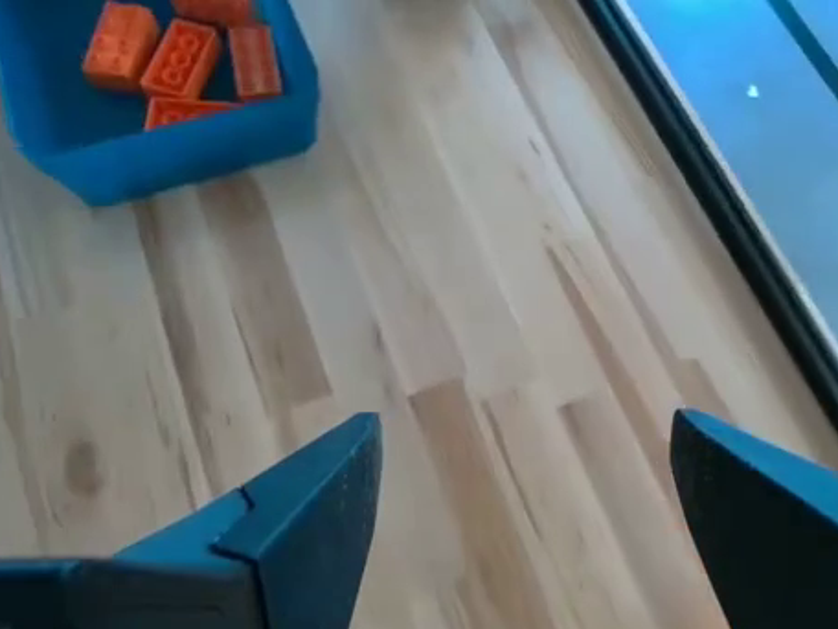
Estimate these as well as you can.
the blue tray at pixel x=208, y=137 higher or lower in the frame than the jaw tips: Higher.
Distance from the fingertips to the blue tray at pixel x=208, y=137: 0.367 m.
